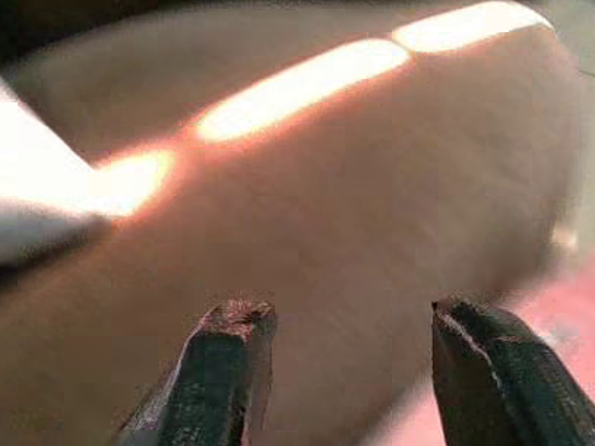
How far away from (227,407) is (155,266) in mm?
252

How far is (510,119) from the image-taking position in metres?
0.398

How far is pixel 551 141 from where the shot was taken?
40.1 cm

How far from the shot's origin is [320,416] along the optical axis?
0.948ft

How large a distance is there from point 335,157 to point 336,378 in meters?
0.134

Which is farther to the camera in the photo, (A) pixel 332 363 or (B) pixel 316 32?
(B) pixel 316 32

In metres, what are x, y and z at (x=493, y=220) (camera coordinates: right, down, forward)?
(0.114, -0.001, 0.347)

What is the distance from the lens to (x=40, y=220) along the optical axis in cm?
29.5

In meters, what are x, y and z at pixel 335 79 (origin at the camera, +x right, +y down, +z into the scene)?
(0.026, -0.098, 0.419)

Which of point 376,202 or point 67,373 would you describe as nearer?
point 67,373

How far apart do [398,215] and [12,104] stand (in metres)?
0.213

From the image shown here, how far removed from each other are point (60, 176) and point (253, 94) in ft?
0.511

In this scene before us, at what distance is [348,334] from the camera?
299mm

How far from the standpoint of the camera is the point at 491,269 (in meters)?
0.337

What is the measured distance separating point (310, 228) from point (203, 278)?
0.064 metres

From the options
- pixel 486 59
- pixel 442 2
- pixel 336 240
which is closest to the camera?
pixel 336 240

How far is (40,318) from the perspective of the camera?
292 millimetres

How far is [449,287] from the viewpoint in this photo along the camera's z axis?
0.321 m

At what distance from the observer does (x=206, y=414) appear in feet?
0.211

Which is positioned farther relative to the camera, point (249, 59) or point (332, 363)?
point (249, 59)

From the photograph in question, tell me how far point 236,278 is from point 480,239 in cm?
14.1

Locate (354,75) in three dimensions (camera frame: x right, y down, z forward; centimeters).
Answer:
(4.0, -10.2, 42.3)

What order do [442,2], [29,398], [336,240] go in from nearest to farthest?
1. [29,398]
2. [336,240]
3. [442,2]
